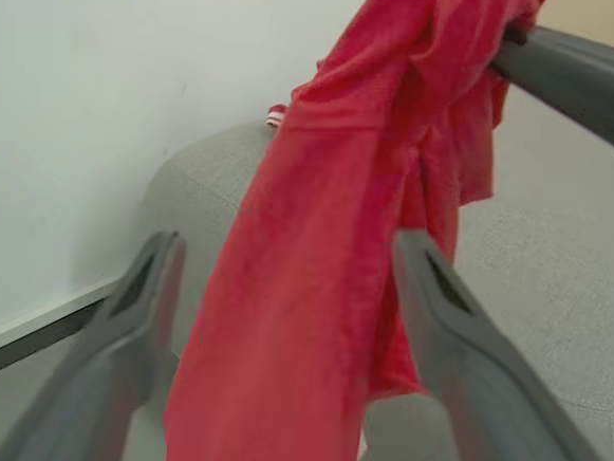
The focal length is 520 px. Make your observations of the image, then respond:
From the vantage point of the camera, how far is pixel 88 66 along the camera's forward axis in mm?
591

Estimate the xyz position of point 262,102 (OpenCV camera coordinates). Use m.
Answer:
(-0.076, -0.222, 0.877)

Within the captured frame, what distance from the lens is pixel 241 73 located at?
0.808 metres

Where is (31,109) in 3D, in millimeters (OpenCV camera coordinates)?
(-313, -137, 557)

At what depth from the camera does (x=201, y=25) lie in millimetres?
700

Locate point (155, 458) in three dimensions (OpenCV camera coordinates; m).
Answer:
(-0.182, 0.275, 0.621)

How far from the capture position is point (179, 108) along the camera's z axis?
73.4cm

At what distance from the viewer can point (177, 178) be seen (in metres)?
0.588

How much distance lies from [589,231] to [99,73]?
586 millimetres

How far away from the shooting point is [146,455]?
0.614m

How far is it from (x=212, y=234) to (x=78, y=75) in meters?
0.263

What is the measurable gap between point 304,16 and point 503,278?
0.600m

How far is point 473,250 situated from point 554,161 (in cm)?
27.0

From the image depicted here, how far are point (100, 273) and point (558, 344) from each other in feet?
1.976

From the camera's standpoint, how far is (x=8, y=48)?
508 mm

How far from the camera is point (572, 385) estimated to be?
409 mm

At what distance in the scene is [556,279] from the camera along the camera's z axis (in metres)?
0.487

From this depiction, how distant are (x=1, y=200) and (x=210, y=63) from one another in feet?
1.140
